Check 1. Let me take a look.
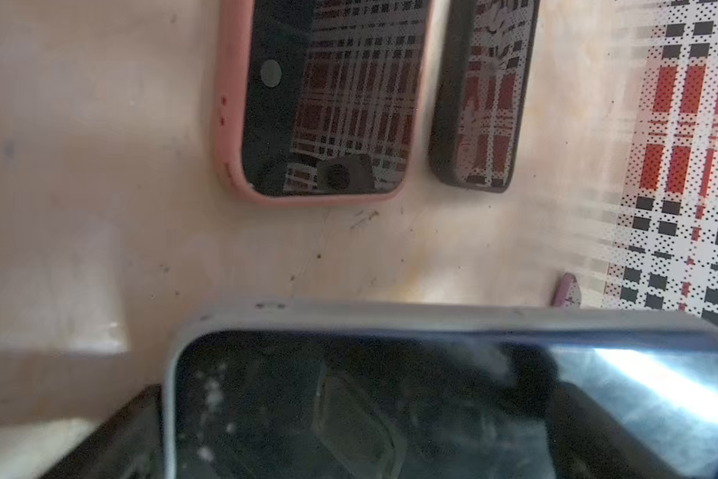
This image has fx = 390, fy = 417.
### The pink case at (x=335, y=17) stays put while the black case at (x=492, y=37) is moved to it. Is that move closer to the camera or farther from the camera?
closer

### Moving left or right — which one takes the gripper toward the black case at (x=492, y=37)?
right

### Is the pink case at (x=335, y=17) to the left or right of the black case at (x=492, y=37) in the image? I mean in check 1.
left

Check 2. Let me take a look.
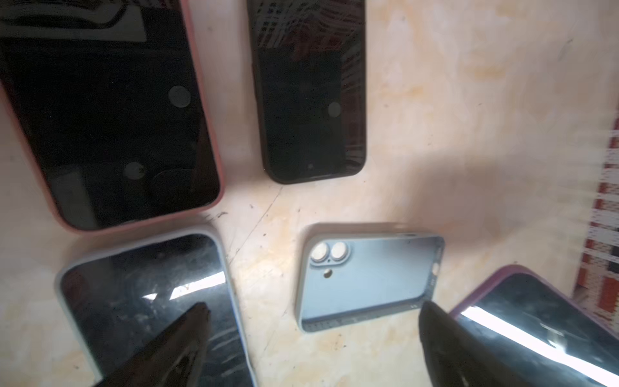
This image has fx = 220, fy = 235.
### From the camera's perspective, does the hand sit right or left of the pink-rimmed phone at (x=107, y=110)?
right

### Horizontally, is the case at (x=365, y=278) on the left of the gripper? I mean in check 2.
No.

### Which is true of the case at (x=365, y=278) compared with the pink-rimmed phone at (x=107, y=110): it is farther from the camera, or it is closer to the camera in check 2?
farther

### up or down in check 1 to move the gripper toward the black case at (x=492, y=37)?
up

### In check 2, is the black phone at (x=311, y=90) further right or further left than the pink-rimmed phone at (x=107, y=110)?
right

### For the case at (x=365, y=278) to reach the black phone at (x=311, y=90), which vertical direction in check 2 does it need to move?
up

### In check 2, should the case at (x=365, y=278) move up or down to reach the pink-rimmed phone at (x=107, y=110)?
up

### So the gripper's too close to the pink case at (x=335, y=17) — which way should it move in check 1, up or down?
down

